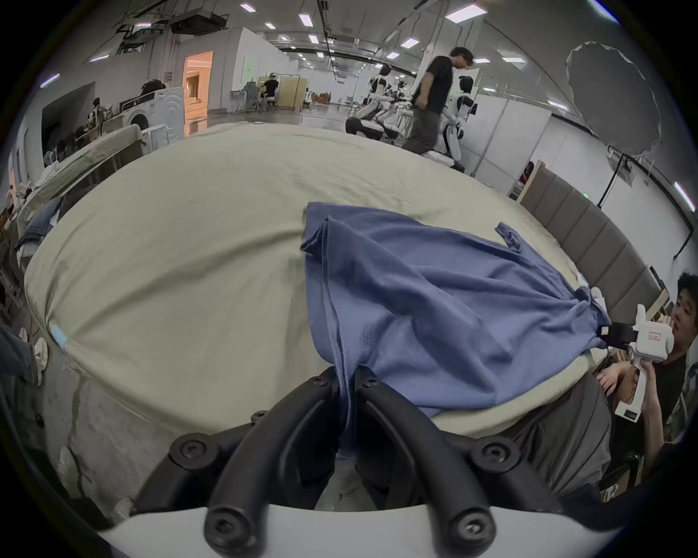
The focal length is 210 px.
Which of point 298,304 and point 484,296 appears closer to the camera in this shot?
point 298,304

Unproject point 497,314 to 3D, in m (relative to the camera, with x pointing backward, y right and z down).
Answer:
(-0.197, 0.171, 0.040)

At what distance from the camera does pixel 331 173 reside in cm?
39.6

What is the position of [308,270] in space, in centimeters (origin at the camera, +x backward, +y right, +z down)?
(-19.1, -3.8, -0.9)

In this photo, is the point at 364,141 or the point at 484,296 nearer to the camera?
the point at 484,296

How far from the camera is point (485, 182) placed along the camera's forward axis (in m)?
2.679

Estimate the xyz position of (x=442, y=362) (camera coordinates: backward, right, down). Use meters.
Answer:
(-0.144, 0.073, 0.065)

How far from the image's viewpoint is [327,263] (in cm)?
17.8

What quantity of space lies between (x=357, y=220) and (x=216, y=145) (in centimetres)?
56.5

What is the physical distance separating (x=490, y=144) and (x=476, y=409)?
4.014 metres

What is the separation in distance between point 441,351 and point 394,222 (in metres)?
0.193

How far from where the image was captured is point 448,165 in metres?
2.189

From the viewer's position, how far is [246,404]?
0.360ft

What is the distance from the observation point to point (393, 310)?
0.537ft

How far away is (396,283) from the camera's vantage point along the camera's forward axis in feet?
0.541

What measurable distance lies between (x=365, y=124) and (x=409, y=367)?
4.070m

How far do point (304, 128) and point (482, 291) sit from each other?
960 mm

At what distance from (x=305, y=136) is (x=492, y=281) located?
30.19 inches

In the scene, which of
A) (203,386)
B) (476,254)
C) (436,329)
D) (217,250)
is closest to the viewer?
(203,386)

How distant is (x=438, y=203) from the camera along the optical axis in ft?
1.405

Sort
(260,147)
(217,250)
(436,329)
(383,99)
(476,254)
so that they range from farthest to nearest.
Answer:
1. (383,99)
2. (260,147)
3. (476,254)
4. (217,250)
5. (436,329)

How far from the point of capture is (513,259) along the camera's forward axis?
1.085 ft

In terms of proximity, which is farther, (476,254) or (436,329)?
(476,254)
